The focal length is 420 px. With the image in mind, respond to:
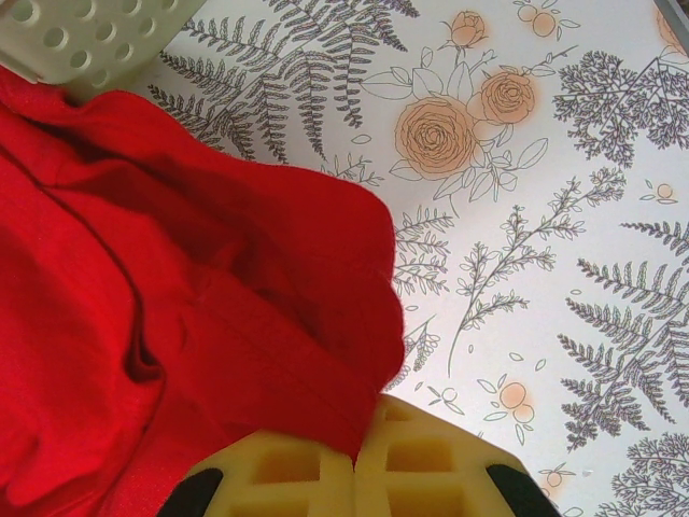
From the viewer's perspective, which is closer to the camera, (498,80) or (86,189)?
(86,189)

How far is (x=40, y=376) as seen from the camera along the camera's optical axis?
15.1 cm

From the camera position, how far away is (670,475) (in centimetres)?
19.7

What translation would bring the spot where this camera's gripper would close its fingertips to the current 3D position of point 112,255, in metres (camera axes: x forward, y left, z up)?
(0.052, 0.083, 0.036)

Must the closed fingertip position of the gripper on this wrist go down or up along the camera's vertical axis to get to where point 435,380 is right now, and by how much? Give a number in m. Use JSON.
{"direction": "down", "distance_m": 0.022}

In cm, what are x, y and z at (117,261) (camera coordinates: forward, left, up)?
(14.5, 8.0, -0.1)

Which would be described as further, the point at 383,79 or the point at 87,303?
the point at 383,79

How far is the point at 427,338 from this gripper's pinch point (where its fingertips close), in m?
0.111

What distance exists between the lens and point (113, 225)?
14.4 cm

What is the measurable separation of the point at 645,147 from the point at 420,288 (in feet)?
0.438

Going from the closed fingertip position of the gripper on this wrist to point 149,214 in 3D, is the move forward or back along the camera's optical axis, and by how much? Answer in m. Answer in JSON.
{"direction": "forward", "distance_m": 0.050}

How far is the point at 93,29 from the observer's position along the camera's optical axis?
15.9 cm

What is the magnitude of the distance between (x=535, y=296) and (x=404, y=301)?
63mm

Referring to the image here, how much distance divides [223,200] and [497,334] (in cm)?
13.8

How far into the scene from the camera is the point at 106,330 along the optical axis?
0.151m

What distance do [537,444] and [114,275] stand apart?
0.196 m

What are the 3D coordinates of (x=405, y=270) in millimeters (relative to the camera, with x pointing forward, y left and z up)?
(199, -27, -6)

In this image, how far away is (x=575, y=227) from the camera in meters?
0.203

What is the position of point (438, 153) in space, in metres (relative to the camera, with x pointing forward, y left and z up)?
(0.203, -0.044, 0.051)

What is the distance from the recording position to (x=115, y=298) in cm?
14.6

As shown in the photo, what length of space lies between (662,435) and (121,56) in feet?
0.994

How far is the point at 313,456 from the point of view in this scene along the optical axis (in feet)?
0.231

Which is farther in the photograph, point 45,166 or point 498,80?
point 498,80

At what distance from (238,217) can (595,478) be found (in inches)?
7.92

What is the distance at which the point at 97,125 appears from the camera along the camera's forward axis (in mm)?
151
